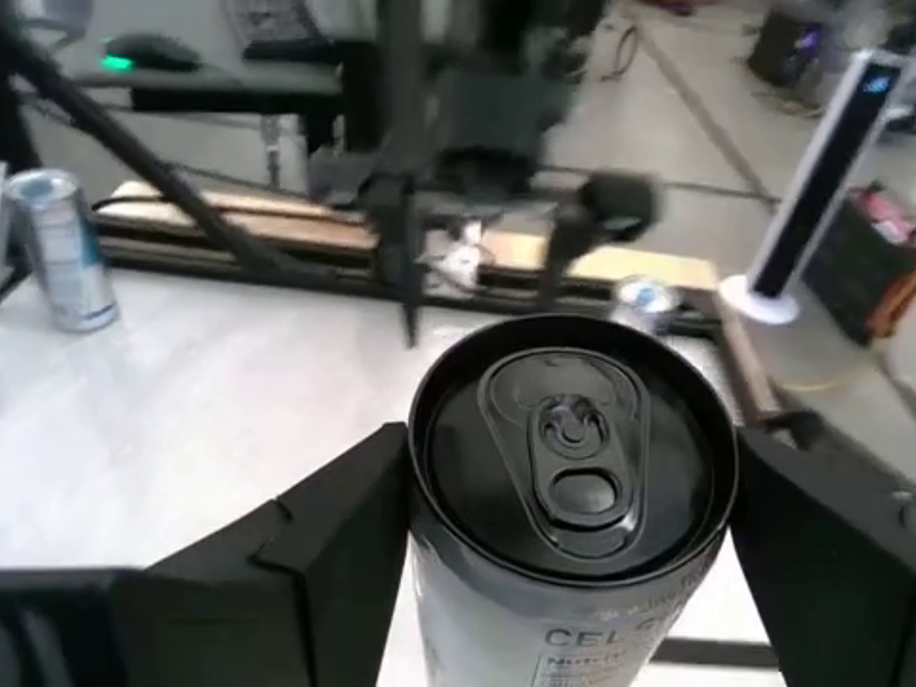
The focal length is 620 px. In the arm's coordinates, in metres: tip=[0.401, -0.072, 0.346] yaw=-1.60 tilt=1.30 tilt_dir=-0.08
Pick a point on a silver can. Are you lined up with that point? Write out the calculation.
Silver can: pixel (645, 296)
Spot straight below the gripper: (572, 452)
Gap right in the picture ≈ 0.134 m
Gap up in the picture ≈ 0.365 m
Picture right, in the arm's axes = (cos(yaw), sin(yaw)) = (cos(-1.60), sin(-1.60)) = (-0.029, -1.000)
Picture up, in the arm's axes = (-sin(yaw), cos(yaw)) = (1.000, -0.029)
Move = gap right × picture right + gap up × picture up = 0.134 × (-0.029, -1.000) + 0.365 × (1.000, -0.029) = (0.361, -0.145) m
New position = tip + move = (0.401, -0.072) + (0.361, -0.145) = (0.762, -0.217) m
Distance to move = √(0.361² + (-0.145)²) = 0.389 m
Lined up (within 0.02 m)? 0.389 ≥ 0.02, so no
